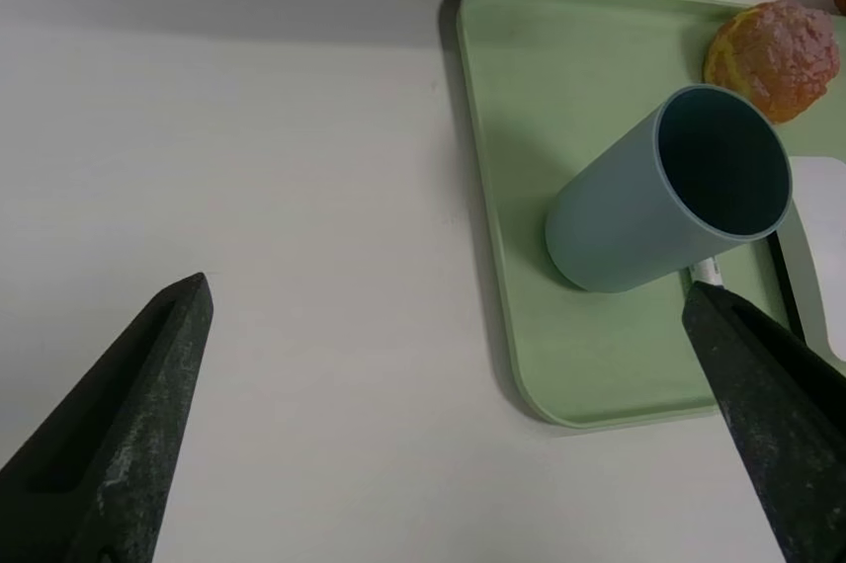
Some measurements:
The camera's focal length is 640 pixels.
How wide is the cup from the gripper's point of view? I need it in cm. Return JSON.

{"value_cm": 6.7}

